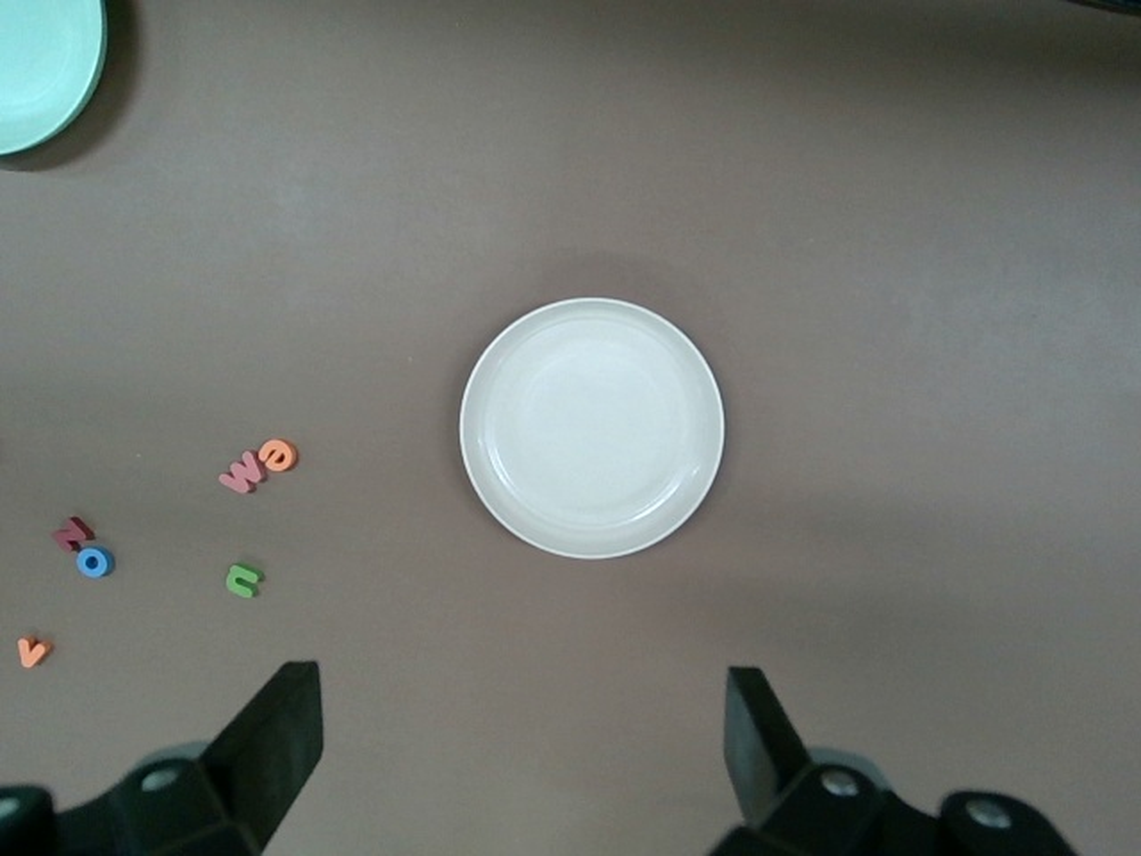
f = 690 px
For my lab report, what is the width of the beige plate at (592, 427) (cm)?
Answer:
I'd put it at 20 cm.
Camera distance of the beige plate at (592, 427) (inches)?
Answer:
Somewhere near 21 in.
